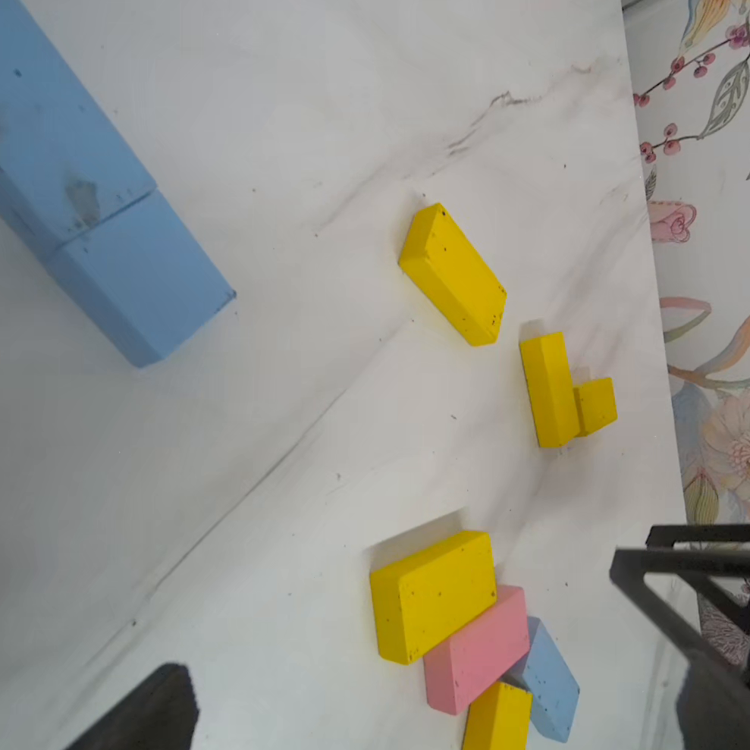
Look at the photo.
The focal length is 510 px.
(1) Does shifting the gripper rightward move it toward the small blue block seen at (540, 674)?
Solution: yes
(2) Is the yellow block seen at (444, 263) within reach for the gripper fingertips if they can only go 20 cm in a straight line?
Solution: yes
